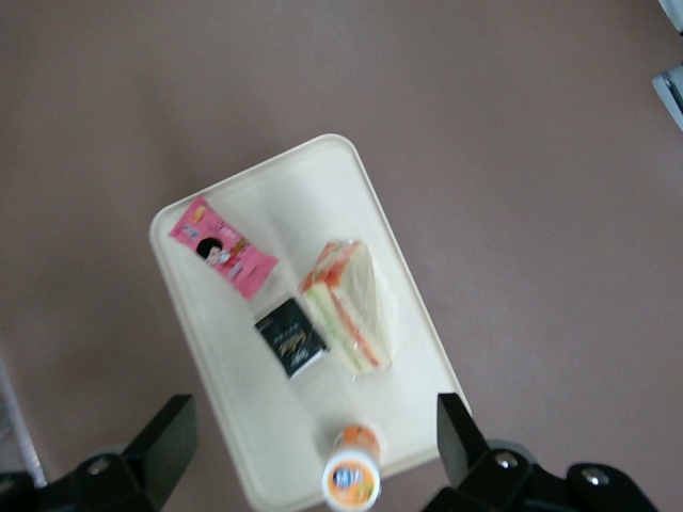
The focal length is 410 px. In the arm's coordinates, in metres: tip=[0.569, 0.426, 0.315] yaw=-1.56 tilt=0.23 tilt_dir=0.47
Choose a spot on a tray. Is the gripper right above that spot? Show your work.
Tray: pixel (310, 196)
Going straight down, the gripper lands at: (365, 329)
Error right in the image ~ -0.064 m
Error up in the image ~ 0.149 m
Image right, in the arm's axes = (cos(yaw), sin(yaw)) = (cos(-1.56), sin(-1.56)) = (0.011, -1.000)
Image up, in the arm's axes = (-sin(yaw), cos(yaw)) = (1.000, 0.011)
Move = error right * image right + error up * image up = -0.064 * (0.011, -1.000) + 0.149 * (1.000, 0.011) = (0.148, 0.066) m
New position = tip + move = (0.569, 0.426) + (0.148, 0.066) = (0.717, 0.492) m
Distance to move = sqrt(0.148**2 + 0.066**2) = 0.162 m
Lined up (within 0.02 m)? 0.162 >= 0.02, so no
